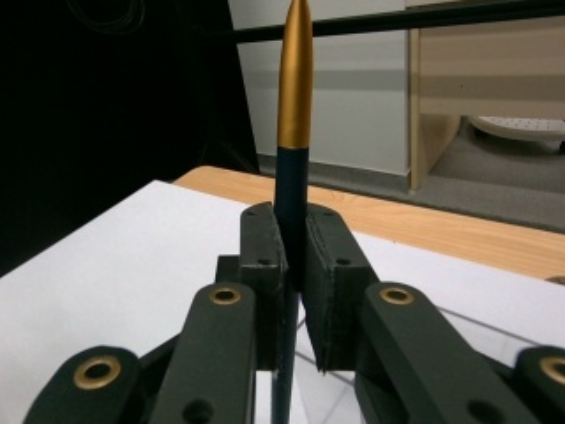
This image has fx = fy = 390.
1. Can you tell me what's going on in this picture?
A black robotic gripper is holding a slim, dark object with a gold tapered tip upright over a white surface on a wooden table.
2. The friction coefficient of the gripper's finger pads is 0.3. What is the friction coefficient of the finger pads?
The finger pads have a friction coefficient of 0.3.
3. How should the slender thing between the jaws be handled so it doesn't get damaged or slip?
Grip it gently but firmly around its shaft and keep it upright.
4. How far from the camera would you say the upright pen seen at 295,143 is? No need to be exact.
The camera is 92 mm from the upright pen seen at 295,143.
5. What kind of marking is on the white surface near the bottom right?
Thin dark straight lines
